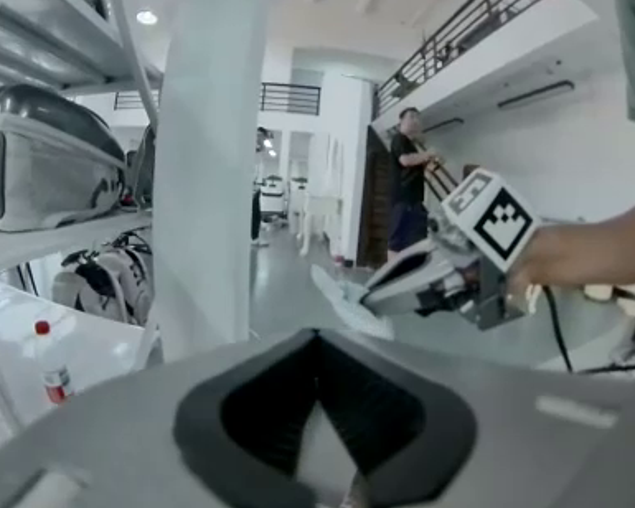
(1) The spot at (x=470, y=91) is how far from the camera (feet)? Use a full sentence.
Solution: From the lens, the spot at (x=470, y=91) is about 9.2 ft away.
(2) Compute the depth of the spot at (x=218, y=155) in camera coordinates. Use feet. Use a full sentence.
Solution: From where the picture was taken, the spot at (x=218, y=155) is about 1.7 ft away.
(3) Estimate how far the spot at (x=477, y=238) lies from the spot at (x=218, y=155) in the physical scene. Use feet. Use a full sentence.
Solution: Measured point to point, the spot at (x=218, y=155) and the spot at (x=477, y=238) are 1.7 ft apart.
